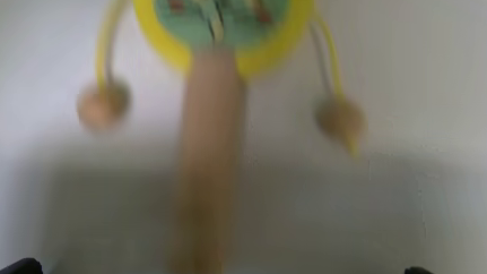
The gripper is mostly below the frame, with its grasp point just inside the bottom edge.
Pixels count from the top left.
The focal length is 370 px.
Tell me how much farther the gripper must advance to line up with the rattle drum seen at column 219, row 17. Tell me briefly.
4.6cm.
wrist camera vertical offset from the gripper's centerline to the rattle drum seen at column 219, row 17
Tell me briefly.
Go 5.8cm up.
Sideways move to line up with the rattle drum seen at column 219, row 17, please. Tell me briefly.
0.2cm left.
